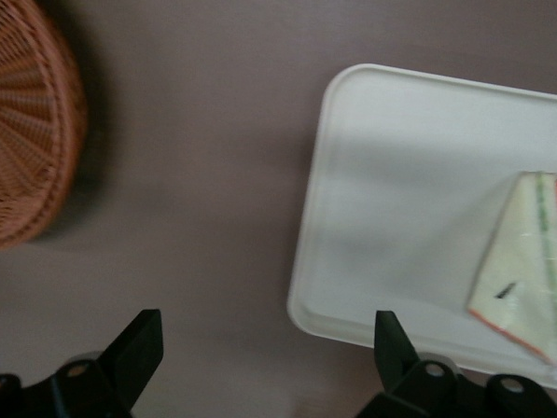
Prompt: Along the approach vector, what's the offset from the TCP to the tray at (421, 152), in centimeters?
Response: The tray at (421, 152): 16 centimeters.

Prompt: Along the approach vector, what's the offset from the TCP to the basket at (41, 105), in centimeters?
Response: The basket at (41, 105): 19 centimeters.

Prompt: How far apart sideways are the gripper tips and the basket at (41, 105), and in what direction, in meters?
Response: Around 0.22 meters to the left.

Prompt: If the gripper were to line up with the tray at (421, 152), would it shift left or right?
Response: Easy: right.

